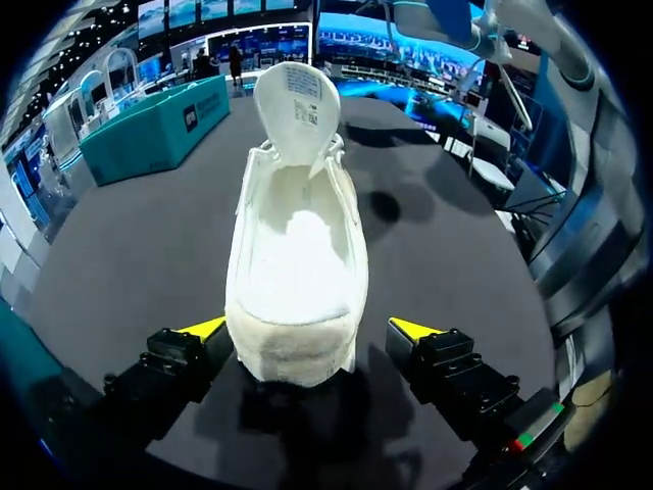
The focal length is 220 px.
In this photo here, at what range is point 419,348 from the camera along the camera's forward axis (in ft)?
0.24

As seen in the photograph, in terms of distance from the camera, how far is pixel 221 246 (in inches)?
8.85

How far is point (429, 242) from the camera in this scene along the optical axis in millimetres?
242

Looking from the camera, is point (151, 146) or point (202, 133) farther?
point (202, 133)

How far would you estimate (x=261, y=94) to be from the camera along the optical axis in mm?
126

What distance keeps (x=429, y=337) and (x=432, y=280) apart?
0.15 m

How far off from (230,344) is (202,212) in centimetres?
21.5

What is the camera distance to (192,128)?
36.2 cm

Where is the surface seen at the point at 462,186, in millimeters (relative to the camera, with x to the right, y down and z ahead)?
(272, -111, 336)

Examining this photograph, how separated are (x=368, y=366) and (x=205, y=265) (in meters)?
0.19

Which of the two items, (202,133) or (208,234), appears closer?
(208,234)

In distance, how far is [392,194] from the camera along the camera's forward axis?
0.975ft

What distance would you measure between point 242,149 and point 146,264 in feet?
0.92

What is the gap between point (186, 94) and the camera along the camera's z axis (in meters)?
0.30

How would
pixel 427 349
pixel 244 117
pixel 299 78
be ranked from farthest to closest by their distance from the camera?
pixel 244 117 → pixel 299 78 → pixel 427 349

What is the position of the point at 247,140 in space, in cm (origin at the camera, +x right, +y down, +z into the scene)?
(-15.4, -22.0, 40.1)

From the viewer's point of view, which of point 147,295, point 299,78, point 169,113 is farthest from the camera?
point 169,113

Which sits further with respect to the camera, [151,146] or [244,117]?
[244,117]

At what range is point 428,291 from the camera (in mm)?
200

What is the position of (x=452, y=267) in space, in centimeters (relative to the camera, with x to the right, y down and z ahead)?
(15.5, 2.8, 21.9)

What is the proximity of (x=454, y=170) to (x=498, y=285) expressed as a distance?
0.897ft

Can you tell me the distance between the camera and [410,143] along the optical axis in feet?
1.43

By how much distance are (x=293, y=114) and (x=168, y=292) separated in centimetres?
21.0
